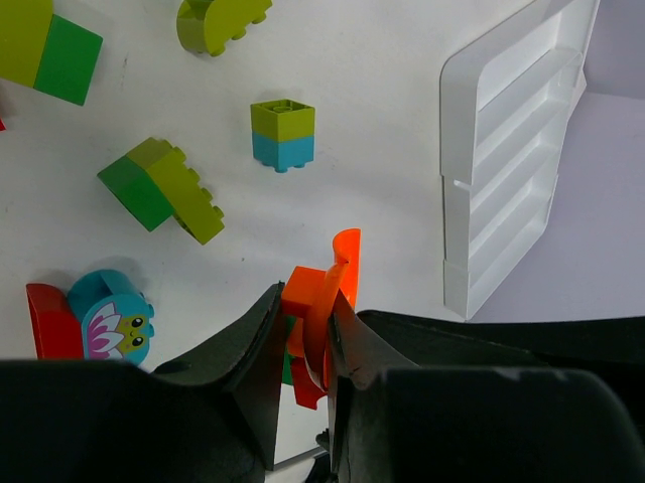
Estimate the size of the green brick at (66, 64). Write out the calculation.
True span ≈ 3.1 cm
Edge pixels: (57, 97), (78, 26)
Apparent span = √((78 - 57)² + (97 - 26)²) = 74 px
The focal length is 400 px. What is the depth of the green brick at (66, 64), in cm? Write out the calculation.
Depth = focal length · true span / apparent span = 400 · 3.1 / 74 = 16.8 cm
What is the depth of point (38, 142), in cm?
19.7
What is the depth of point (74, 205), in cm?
22.1
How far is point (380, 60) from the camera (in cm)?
33.2
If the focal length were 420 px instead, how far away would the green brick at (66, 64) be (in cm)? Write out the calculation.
Depth = focal length · true span / apparent span = 420 · 3.1 / 74 = 17.6 cm
